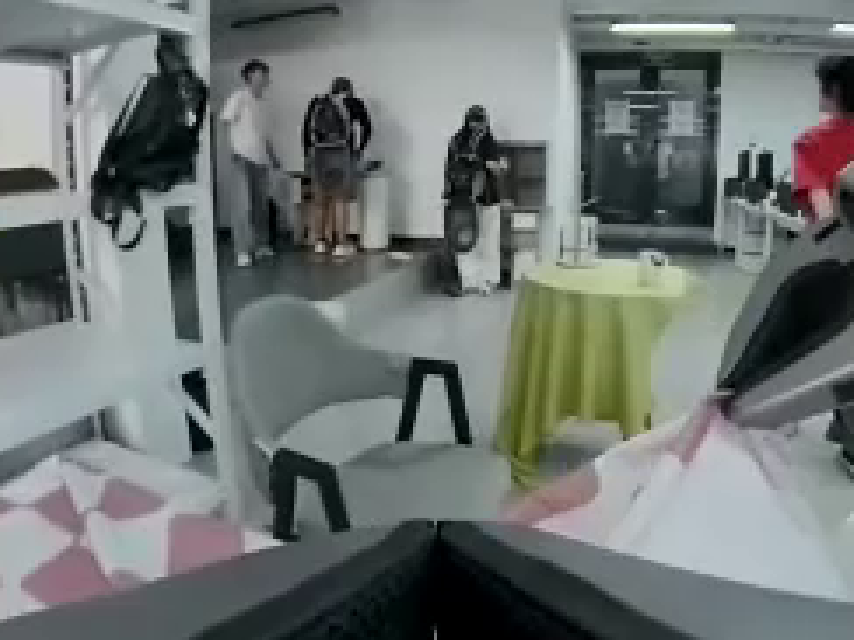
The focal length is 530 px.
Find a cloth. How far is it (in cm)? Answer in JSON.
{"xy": [586, 323], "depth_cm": 150.8}
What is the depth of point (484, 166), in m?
4.297
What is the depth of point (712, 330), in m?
3.270
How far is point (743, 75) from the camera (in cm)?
479.8
